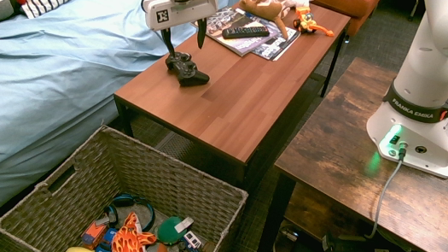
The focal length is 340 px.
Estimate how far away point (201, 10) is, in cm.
90.5
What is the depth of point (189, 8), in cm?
88.1
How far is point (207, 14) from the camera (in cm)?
92.1
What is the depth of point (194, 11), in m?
0.894
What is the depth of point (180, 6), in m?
0.866
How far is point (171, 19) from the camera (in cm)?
87.1
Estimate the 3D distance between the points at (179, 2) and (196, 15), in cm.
7.1
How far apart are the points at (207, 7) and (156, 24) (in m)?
0.149
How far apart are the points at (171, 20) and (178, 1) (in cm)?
5.3
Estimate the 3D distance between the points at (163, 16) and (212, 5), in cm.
14.3
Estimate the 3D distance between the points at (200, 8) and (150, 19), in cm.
14.1
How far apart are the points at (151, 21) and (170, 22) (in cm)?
5.1
